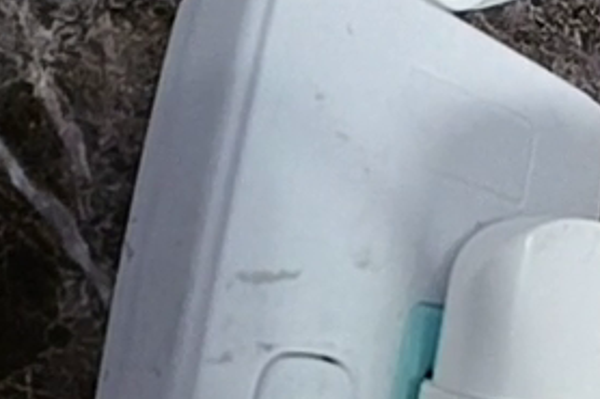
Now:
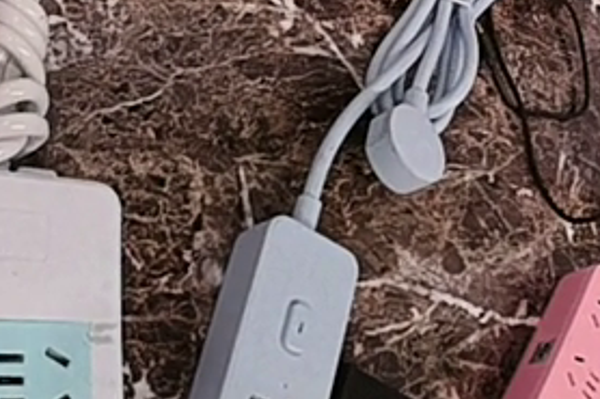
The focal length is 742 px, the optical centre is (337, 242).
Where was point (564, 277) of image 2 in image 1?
out of view
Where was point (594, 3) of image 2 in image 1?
out of view
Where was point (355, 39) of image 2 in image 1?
out of view
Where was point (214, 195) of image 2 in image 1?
out of view
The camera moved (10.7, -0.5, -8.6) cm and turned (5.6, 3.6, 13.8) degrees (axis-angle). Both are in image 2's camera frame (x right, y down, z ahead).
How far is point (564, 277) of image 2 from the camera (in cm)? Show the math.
In image 1: out of view, so can't triangulate
Depth by eye ≈ 41.3 cm
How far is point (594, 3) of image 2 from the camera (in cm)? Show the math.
In image 1: out of view, so can't triangulate
Depth by eye ≈ 52.9 cm
